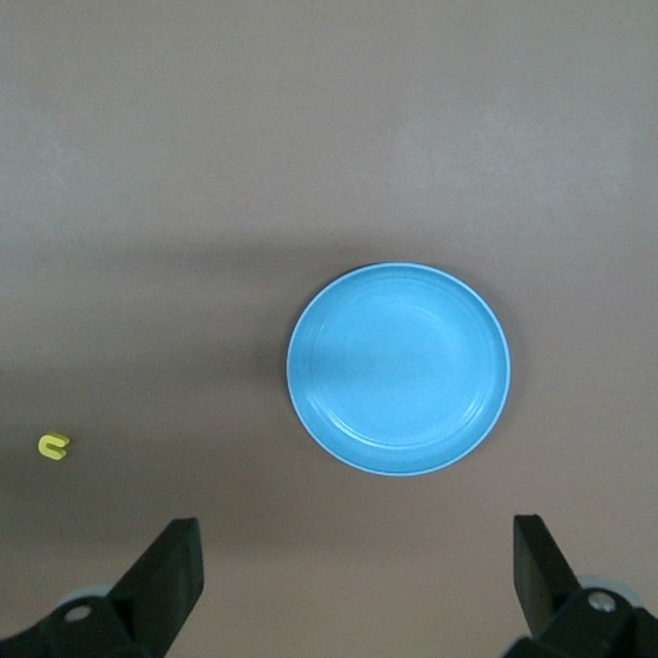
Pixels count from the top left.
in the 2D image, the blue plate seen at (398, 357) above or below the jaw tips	above
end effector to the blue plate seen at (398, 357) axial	0.322 m
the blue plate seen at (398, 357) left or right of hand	right
